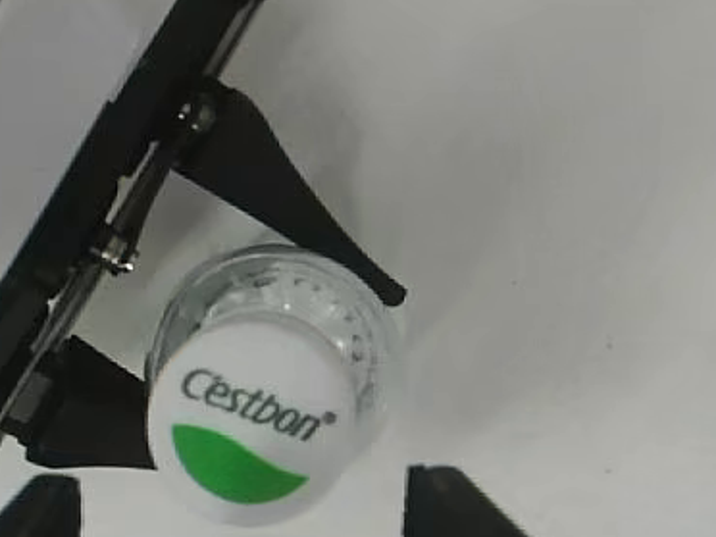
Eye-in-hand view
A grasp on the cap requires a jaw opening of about thirty millimetres.
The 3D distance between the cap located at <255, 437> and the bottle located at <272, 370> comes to ten millimetres.
